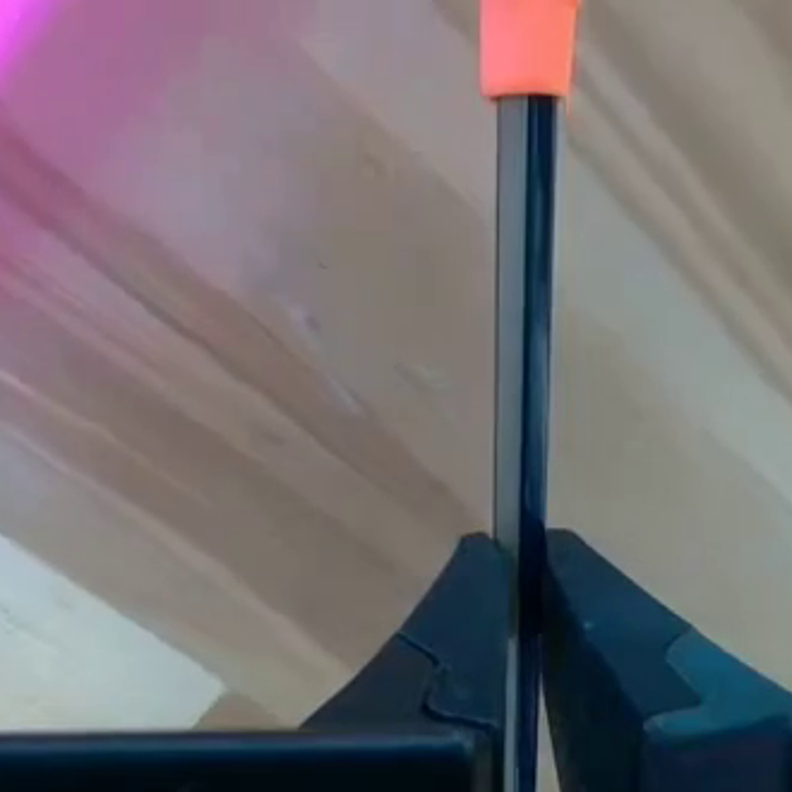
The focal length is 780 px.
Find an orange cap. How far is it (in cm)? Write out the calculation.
Pixel: (514, 61)
Edges: (481, 49), (572, 49)
Apparent size = 572 - 481 = 91 px
True size: about 1.0 cm
Distance from the camera = focal length * true size / apparent size = 780 * 1.0 / 91 = 8.6 cm
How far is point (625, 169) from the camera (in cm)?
12.1
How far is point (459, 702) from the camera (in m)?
0.062
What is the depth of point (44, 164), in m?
0.112
